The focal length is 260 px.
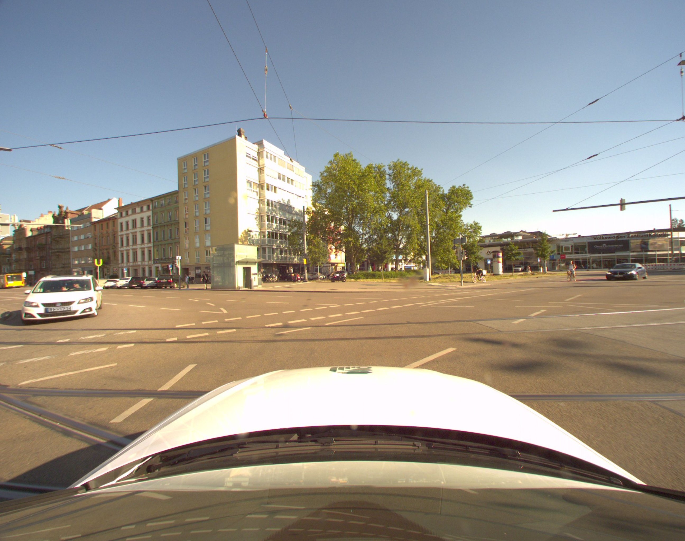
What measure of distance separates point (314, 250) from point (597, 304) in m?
29.4

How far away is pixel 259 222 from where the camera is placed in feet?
143

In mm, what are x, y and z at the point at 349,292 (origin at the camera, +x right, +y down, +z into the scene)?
(161, 1619, 17799)

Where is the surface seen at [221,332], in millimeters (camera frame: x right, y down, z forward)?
(-3345, 1662, 6840)

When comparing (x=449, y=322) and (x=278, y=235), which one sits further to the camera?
(x=278, y=235)

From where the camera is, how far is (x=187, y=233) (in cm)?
4535

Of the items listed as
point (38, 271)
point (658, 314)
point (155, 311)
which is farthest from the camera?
point (38, 271)

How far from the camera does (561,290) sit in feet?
46.1

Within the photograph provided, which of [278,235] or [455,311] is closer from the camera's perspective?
[455,311]

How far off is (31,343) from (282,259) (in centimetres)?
4025

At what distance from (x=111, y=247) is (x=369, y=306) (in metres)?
72.2

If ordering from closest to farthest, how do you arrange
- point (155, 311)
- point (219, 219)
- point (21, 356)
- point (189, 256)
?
1. point (21, 356)
2. point (155, 311)
3. point (219, 219)
4. point (189, 256)

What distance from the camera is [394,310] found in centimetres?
914

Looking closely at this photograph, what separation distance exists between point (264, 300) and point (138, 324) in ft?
19.6

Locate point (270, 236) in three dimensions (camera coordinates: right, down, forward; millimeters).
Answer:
(-13159, -5453, 43915)

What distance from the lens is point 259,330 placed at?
689 cm

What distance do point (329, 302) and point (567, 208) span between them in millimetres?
22282

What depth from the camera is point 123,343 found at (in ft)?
19.7

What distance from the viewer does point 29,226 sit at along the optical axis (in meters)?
19.0

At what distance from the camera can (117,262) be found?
57.3 metres

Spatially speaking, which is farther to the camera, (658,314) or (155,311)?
(155,311)

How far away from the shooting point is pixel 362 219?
3824 centimetres

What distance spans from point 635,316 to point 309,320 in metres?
9.03
